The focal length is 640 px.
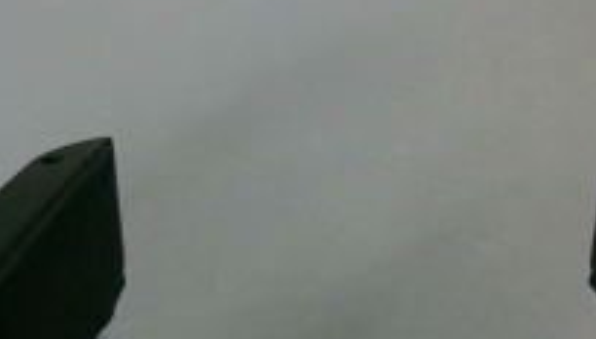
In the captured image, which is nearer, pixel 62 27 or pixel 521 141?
pixel 521 141

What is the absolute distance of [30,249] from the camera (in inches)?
2.85

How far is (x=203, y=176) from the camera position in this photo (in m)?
0.183

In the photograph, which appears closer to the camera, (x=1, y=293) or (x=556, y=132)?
(x=1, y=293)

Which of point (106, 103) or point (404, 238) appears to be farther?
point (106, 103)

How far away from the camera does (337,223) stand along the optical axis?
17.3 centimetres

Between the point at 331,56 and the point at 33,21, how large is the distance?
0.104m

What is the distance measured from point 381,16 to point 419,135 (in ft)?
0.155

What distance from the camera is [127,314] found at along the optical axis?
0.165 meters

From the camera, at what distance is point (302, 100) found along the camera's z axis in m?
0.193

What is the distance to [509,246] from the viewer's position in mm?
166

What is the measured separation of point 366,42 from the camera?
0.202 m

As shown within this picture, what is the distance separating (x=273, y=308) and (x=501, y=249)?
0.061 m

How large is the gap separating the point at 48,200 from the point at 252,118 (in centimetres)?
11.4

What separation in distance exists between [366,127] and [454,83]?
0.102ft

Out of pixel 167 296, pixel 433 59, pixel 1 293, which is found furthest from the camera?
pixel 433 59

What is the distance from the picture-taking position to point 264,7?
0.696 feet

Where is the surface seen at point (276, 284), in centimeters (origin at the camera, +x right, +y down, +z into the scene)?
(-0.6, 3.0, 16.6)

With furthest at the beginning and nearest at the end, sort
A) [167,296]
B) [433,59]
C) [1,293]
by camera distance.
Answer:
[433,59] > [167,296] > [1,293]

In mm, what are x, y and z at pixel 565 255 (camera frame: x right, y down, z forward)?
(69, 22, 164)

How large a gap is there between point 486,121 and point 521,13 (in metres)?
0.045

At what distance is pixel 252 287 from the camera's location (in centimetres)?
16.6

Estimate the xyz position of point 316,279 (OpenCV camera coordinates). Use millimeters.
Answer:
(5, 28, 166)
